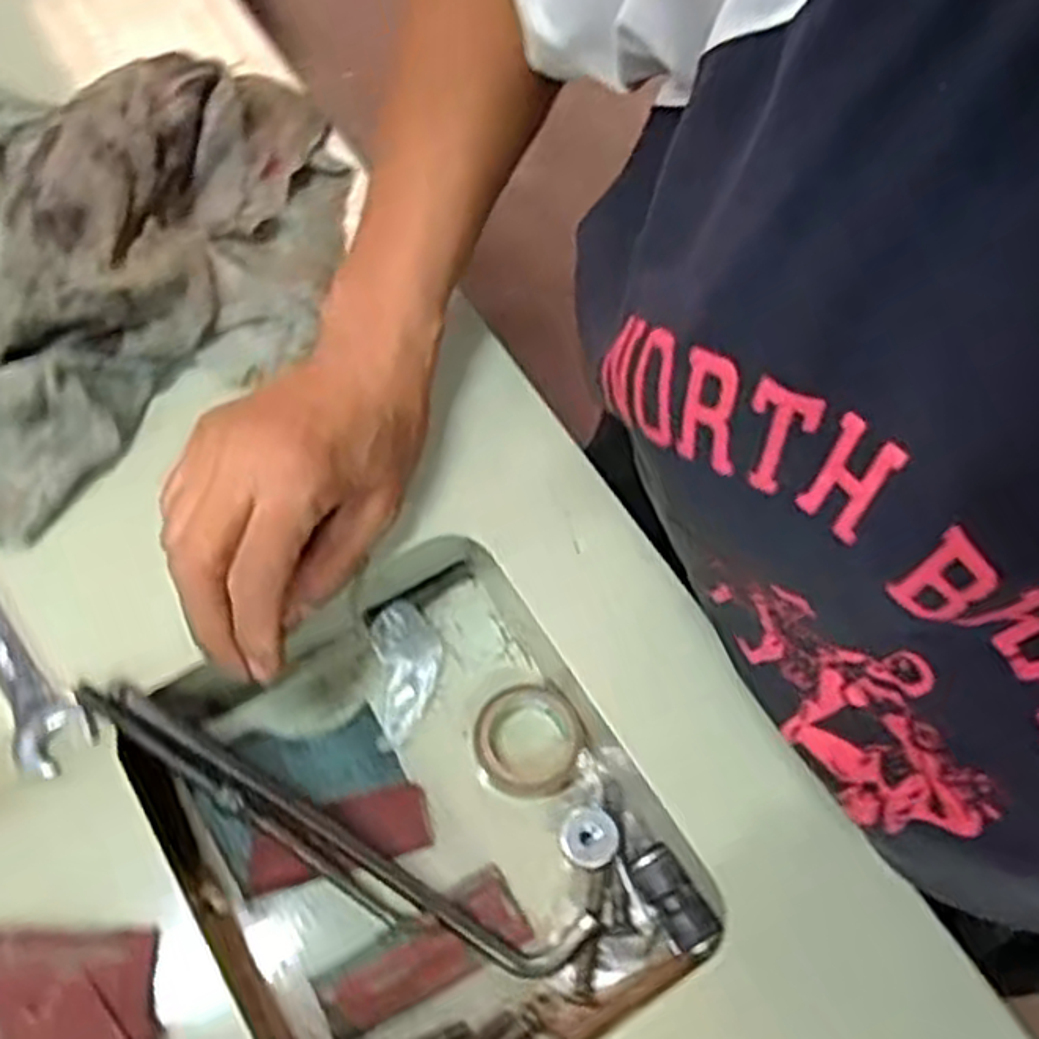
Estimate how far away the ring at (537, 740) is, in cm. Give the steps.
Endpoints: (472, 740), (587, 740)
Real size ≈ 4.9 cm
Size in pixels = 587 − 472 = 115 px
Focal length ≈ 1040 px
Depth = focal length × real size ÷ size in pixels = 1040 × 4.9 ÷ 115 = 44.3 cm
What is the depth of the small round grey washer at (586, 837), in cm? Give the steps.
Endpoints: (590, 805), (590, 871)
Real size ≈ 2.7 cm
Size in pixels = 871 − 805 = 66 px
Depth = focal length × real size ÷ size in pixels = 1040 × 2.7 ÷ 66 = 42.5 cm
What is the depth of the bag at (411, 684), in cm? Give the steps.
Endpoints: (396, 600), (399, 748)
Real size ≈ 6.4 cm
Size in pixels = √((399 − 396)² + (748 − 600)²) = 148 px
Depth = focal length × real size ÷ size in pixels = 1040 × 6.4 ÷ 148 = 45.0 cm
